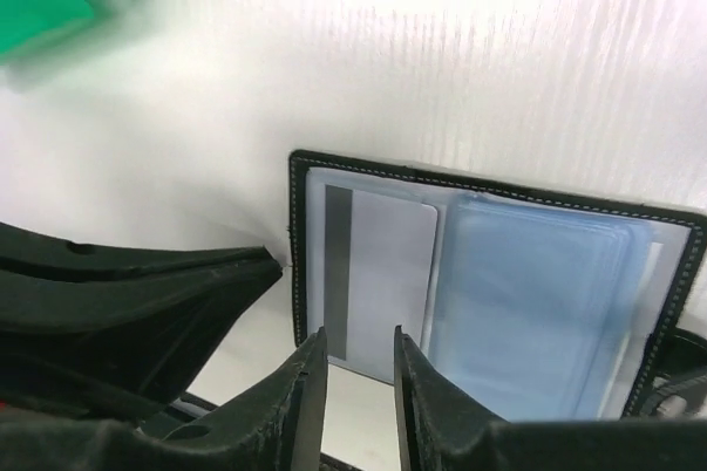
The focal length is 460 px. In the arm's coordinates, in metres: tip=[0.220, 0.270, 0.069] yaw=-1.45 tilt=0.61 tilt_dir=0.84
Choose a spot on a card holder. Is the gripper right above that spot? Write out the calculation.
Card holder: pixel (541, 298)
Going straight down, the gripper lands at: (414, 285)
Offset right in the picture ≈ 0.050 m
Offset up in the picture ≈ 0.005 m, after correcting for the viewing angle (in raw pixels, the point is below the landing spot)
Picture right, in the arm's axes = (cos(yaw), sin(yaw)) = (cos(-1.45), sin(-1.45)) = (0.121, -0.993)
Picture up, in the arm's axes = (-sin(yaw), cos(yaw)) = (0.993, 0.121)
Move = offset right × picture right + offset up × picture up = 0.050 × (0.121, -0.993) + 0.005 × (0.993, 0.121) = (0.011, -0.049) m
Goal = tip + move = (0.220, 0.270) + (0.011, -0.049) = (0.231, 0.221) m
Length of the move = √(0.011² + (-0.049)²) = 0.050 m
Lined up (within 0.02 m)? 0.050 ≥ 0.02, so no
